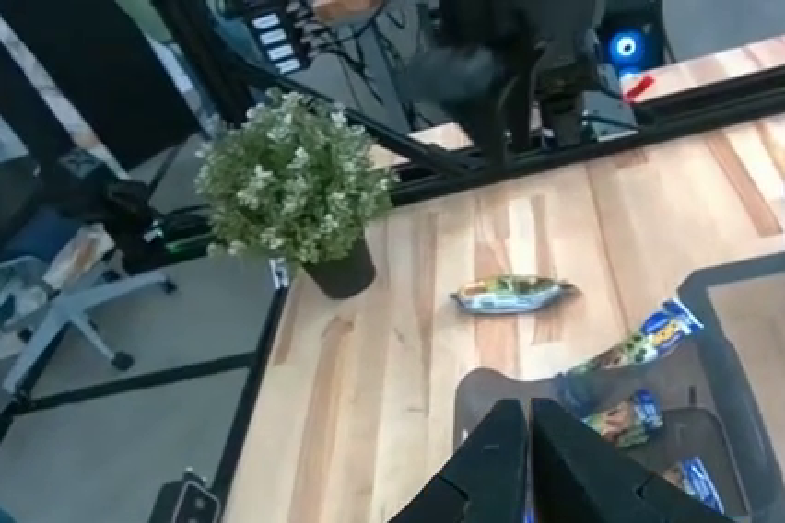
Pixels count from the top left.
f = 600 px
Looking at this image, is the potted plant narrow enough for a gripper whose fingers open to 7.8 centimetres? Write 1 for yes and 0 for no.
0
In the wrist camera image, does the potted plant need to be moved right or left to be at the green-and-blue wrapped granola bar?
Right.
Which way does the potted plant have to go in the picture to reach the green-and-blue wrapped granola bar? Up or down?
Down.
